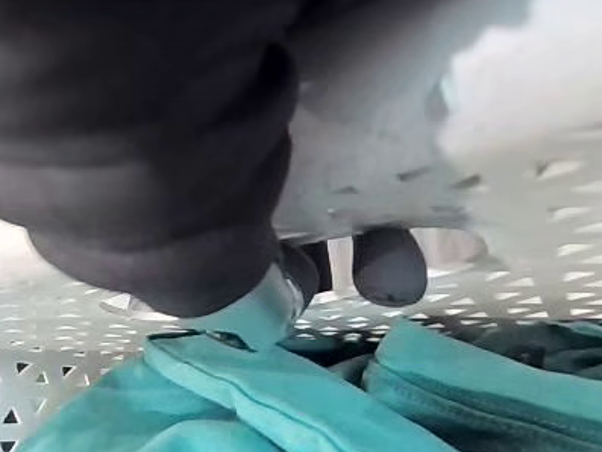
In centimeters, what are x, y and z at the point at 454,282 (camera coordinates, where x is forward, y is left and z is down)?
(13.2, -4.5, 1.6)

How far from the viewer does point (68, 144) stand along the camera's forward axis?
0.06 metres

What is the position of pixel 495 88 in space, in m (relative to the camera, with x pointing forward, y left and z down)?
(0.067, -0.029, -0.021)

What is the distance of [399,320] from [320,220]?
73mm

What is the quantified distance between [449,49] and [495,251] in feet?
0.23

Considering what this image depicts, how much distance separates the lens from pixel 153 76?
5.2 centimetres

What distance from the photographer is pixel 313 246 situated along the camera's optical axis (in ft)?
0.41

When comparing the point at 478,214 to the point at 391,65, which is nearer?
the point at 391,65

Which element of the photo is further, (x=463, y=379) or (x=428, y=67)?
(x=463, y=379)

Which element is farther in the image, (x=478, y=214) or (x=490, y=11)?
(x=478, y=214)

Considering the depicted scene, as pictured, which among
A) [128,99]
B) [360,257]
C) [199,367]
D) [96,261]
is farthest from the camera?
[199,367]

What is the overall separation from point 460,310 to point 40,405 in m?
0.19

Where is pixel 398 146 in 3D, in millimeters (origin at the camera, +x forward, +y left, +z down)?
(80, -17, -14)

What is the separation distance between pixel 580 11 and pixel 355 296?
95 mm

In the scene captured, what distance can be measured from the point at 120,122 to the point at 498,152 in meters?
0.06

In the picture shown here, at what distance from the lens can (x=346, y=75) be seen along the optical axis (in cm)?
7.2

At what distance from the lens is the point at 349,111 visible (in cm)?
7.7

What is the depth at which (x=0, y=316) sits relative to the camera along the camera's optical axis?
0.16m

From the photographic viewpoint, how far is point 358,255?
0.12 metres

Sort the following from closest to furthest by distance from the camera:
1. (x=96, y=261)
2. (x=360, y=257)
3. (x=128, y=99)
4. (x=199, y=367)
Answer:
(x=128, y=99) → (x=96, y=261) → (x=360, y=257) → (x=199, y=367)

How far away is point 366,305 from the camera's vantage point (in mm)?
146

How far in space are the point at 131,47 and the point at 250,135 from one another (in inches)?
0.79

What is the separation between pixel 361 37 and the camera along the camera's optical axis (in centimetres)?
6.8
